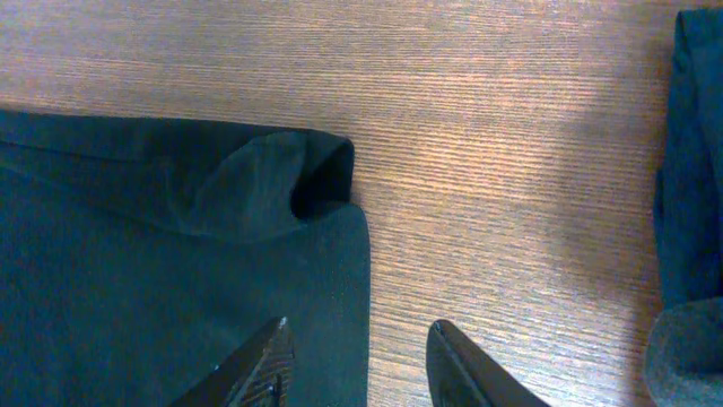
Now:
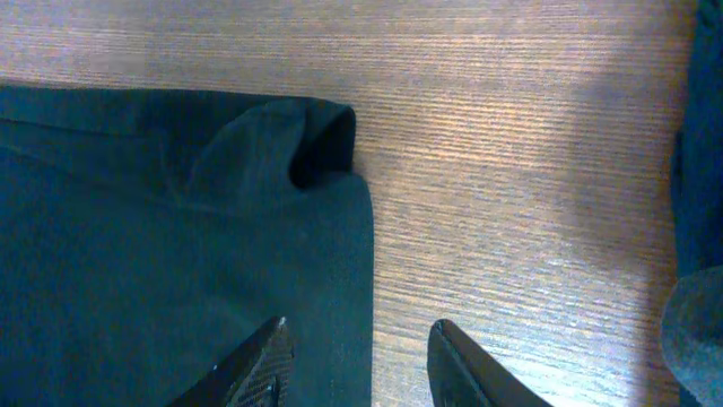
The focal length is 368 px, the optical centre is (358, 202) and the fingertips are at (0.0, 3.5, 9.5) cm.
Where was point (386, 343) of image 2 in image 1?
[382, 369]
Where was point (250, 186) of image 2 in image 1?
[252, 214]
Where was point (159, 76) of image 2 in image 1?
[166, 105]
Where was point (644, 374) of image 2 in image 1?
[631, 403]
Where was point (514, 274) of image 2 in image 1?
[506, 302]
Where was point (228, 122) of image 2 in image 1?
[233, 151]
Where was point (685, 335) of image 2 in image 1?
[666, 368]
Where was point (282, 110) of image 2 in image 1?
[284, 141]
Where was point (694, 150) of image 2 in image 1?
[674, 188]
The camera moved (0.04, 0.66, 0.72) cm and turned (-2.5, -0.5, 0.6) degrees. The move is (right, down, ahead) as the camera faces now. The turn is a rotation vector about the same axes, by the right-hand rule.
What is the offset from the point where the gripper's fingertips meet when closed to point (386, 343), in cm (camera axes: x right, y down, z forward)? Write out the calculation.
Match in image 1: (382, 369)
Lens distortion: small
With the camera's turn undone = (382, 369) rotated by (2.5, 0.5, -0.6) degrees = (386, 350)
Shift in y = 350 - 343 = 7 px, too small to triangulate
Estimated depth ≈ 18.5 cm
Right of the camera = (x - centre x) · depth / focal length = (386 - 358) · 18.5 / 368 = 1.4 cm
Down from the camera = (y - centre y) · depth / focal length = (343 - 202) · 18.5 / 368 = 7.1 cm
Offset = (right, down, depth) - fingertips = (1.4, 7.1, 18.5) - (0.0, 3.5, 9.5) = (1.4, 3.6, 9.0) cm
Between the fingers? no
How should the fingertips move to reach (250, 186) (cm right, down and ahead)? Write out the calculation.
Match in image 1: (252, 214)
Lens distortion: small
With the camera's turn undone = (252, 214) rotated by (2.5, 0.5, -0.6) degrees = (256, 199)
Shift in y = 199 - 186 = 13 px
Pixels from centre = 199 - 202 = -3 px
Depth = (focal length · move down - pixels from centre · move ahead) / shift = (368 · 0.66 - (-3) · 0.72) / 13 = (242.88 - (-2.16)) / 13 = 245.04 / 13 = 18.8 cm
Right of the camera = (x - centre x) · depth / focal length = (250 - 358) · 18.8 / 368 = -5.5 cm
Down from the camera = (y - centre y) · depth / focal length = (186 - 202) · 18.8 / 368 = -0.8 cm
Offset = (right, down, depth) - fingertips = (-5.5, -0.8, 18.8) - (0.0, 3.5, 9.5) = (-5.5, -4.3, 9.3) cm
Between the fingers? no
